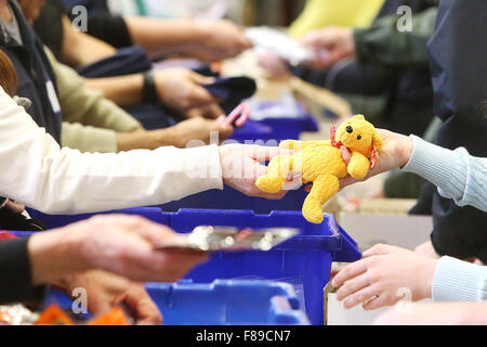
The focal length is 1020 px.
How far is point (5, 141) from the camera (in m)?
1.462
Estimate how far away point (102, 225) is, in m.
1.275
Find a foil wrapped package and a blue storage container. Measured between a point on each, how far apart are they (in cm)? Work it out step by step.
Foil wrapped package: pixel (229, 239), depth ≈ 128.5 cm
Blue storage container: pixel (259, 264), depth ≈ 151.5 cm
Difference across the image ≈ 6.5 cm
Depth difference = 151.5 − 128.5 = 23.0 cm
Distance = √(difference across the image² + depth difference²) = √(6.5² + 23.0²) = 23.9 cm
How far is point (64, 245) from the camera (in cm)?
126.8
